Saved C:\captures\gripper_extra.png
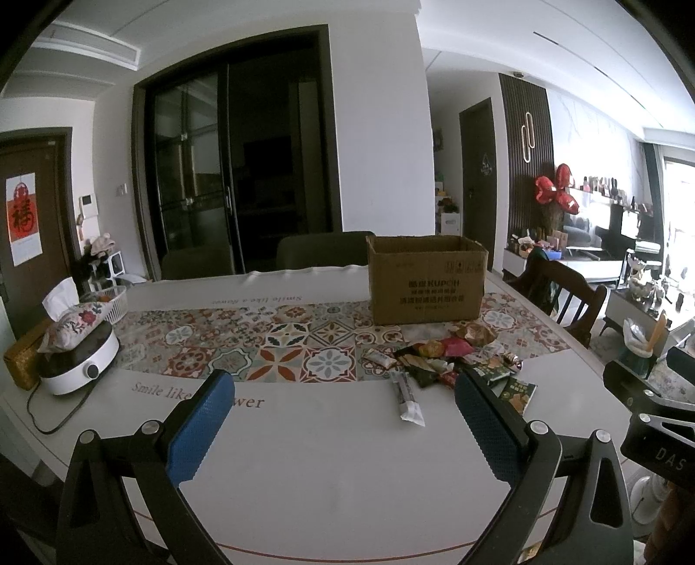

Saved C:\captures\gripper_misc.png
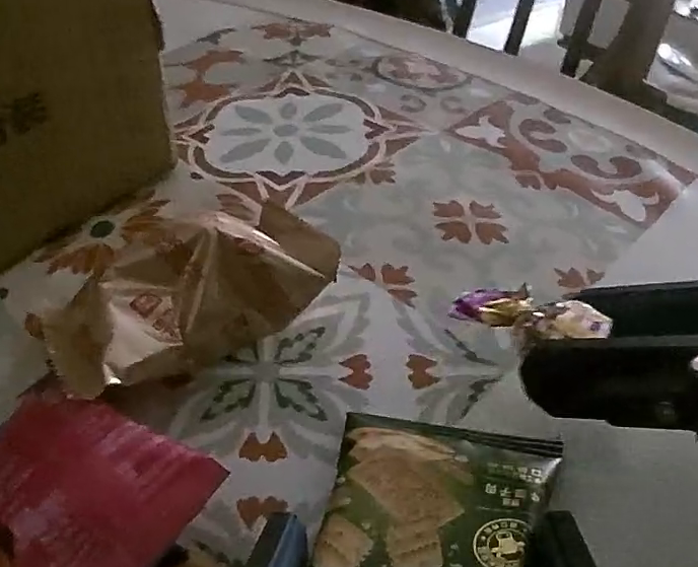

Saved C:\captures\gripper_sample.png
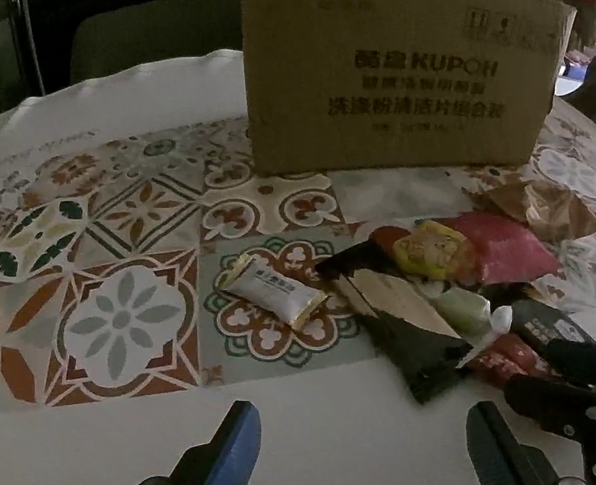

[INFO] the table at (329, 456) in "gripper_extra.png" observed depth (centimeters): 26.8
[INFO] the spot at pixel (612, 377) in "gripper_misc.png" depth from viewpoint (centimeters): 11.4
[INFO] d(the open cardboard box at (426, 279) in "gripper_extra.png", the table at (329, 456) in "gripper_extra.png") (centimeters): 35.2
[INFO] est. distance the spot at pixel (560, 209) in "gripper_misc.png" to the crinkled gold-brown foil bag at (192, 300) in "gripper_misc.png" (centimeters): 14.0
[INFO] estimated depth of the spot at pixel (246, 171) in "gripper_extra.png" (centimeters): 161.1
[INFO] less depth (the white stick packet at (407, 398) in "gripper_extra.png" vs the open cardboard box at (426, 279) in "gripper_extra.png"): white stick packet
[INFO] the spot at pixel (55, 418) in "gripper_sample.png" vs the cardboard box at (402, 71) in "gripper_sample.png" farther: cardboard box at (402, 71) in "gripper_sample.png"
